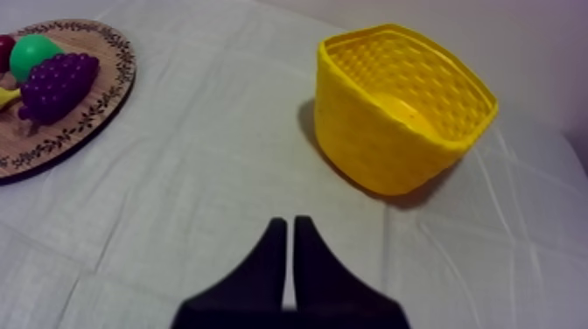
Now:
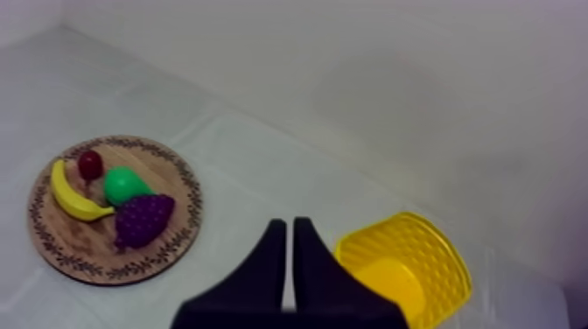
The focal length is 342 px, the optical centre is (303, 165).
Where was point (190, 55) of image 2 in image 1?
out of view
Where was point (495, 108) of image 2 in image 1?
out of view
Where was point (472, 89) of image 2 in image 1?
out of view
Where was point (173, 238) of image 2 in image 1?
[99, 100]
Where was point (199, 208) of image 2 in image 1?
[130, 63]
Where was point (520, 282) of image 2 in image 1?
[526, 126]
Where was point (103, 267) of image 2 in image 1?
[9, 156]
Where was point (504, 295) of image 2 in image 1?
[517, 137]
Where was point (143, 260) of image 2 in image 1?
[60, 133]
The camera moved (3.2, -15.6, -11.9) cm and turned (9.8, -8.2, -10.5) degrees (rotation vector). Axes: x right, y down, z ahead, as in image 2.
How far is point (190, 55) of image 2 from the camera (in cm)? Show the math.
Same point in image 1: out of view, so can't triangulate
Depth by eye ≈ 73.0 cm
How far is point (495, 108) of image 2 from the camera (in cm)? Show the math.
Same point in image 1: out of view, so can't triangulate
Depth by eye ≈ 54.4 cm
